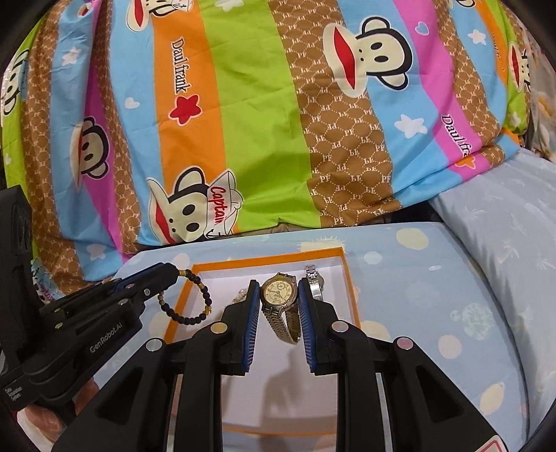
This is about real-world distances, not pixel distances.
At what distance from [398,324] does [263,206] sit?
282mm

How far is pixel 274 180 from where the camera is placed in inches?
14.50

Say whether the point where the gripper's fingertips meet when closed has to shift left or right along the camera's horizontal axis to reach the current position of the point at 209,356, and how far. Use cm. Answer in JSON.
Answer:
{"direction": "left", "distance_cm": 2.4}

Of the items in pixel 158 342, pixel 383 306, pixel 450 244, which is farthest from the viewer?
pixel 450 244

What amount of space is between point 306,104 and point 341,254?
0.266 m

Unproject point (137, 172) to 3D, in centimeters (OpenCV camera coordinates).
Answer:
(-31.0, -13.5, 38.4)

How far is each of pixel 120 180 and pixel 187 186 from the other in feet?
0.845

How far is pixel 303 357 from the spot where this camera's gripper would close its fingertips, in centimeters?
10.5

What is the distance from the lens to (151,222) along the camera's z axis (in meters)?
0.399

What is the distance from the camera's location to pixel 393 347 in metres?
0.060

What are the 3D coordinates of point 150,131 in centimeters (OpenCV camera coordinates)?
(-25.9, -20.5, 34.1)

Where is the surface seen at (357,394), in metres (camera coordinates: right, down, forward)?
(0.021, 0.043, 0.043)

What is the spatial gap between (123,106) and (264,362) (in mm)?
532

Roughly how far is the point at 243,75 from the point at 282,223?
299 mm

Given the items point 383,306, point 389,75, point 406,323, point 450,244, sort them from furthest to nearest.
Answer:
point 389,75, point 450,244, point 383,306, point 406,323

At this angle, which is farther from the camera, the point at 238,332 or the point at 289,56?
the point at 289,56

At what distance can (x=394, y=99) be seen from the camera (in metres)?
0.307

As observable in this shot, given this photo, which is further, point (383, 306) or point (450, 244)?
point (450, 244)

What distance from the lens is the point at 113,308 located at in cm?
8.9

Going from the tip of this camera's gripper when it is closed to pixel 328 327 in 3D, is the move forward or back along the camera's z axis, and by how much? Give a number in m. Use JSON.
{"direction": "back", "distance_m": 0.055}

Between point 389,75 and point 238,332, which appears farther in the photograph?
point 389,75

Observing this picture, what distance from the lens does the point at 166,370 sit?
2.19 inches

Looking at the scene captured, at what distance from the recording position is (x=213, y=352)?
0.206ft

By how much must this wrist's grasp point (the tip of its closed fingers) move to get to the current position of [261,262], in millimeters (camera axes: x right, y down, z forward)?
(-24, 0, 147)

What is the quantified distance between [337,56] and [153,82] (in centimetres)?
37.8

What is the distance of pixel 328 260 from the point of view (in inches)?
10.47

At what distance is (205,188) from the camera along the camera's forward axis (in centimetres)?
37.9
